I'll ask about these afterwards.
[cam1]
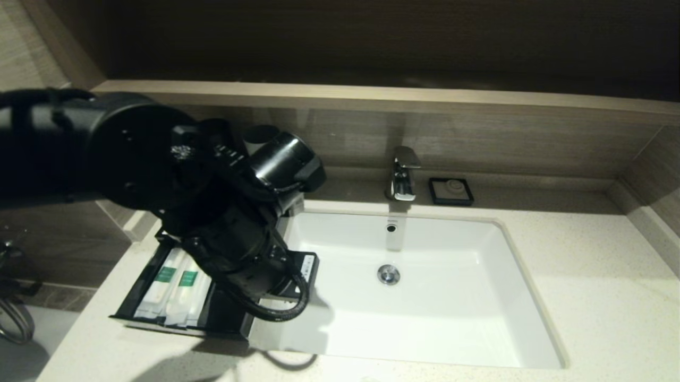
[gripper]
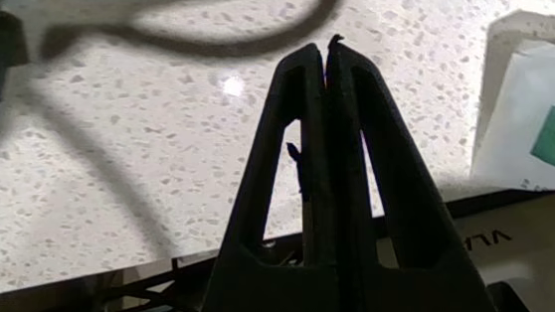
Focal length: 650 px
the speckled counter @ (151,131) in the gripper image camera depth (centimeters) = 25.9
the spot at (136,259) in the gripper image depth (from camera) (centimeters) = 30.2
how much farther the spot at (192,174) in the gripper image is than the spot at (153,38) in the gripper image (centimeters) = 4.2
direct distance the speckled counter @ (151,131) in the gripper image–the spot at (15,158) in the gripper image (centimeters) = 5.4
